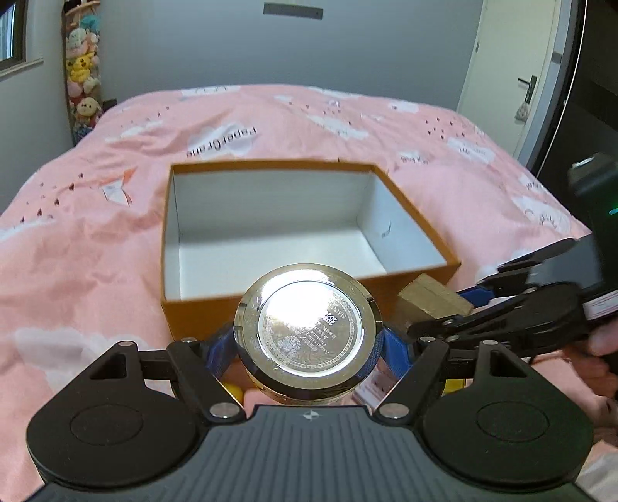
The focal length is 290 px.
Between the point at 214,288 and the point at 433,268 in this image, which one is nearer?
the point at 433,268

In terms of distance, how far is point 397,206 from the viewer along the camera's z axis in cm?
38.5

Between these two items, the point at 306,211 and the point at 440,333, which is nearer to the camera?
the point at 440,333

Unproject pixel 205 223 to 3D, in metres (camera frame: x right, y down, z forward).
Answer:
(-0.151, -0.051, 0.399)

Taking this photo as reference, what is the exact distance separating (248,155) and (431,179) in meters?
0.389

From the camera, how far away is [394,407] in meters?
0.060

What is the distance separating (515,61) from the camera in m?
1.469

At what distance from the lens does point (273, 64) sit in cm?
173.0

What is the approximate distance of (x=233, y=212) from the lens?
40.3 centimetres

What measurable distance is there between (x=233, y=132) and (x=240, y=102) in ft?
0.462

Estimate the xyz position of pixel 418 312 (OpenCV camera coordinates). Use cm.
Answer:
(9.1, 4.5, 22.7)

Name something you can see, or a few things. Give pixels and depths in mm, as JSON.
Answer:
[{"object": "pink bedspread", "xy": [97, 239], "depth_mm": 308}, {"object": "grey wall", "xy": [193, 46], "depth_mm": 1469}, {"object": "white door", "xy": [506, 73], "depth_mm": 1603}]

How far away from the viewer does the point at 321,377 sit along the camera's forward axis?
11.1cm

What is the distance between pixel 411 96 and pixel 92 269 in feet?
8.613

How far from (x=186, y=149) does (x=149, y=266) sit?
1.356ft

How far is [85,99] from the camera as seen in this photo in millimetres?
1276

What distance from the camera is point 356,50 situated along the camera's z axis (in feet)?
5.825

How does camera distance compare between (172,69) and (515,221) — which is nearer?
(515,221)
